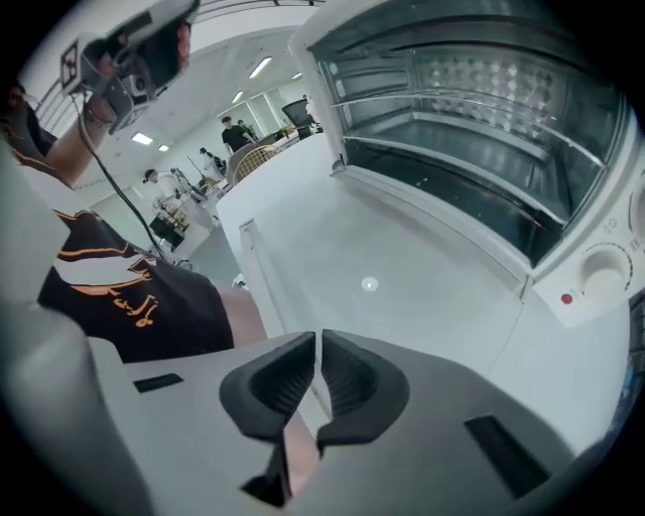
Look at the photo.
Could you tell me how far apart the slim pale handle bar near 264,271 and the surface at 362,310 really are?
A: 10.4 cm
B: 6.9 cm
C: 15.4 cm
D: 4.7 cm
C: 15.4 cm
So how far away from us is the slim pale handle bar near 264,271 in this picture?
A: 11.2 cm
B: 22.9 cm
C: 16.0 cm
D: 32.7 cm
B: 22.9 cm
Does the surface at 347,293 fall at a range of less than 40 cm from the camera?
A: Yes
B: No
A: Yes
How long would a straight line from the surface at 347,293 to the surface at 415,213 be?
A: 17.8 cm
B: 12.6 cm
B: 12.6 cm
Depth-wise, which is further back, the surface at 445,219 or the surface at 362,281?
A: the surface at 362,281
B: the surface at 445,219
A: the surface at 362,281
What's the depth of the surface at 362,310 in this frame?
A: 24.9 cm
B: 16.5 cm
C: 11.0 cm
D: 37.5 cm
B: 16.5 cm
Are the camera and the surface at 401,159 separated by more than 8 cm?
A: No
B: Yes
B: Yes
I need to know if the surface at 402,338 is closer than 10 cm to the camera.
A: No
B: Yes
A: No
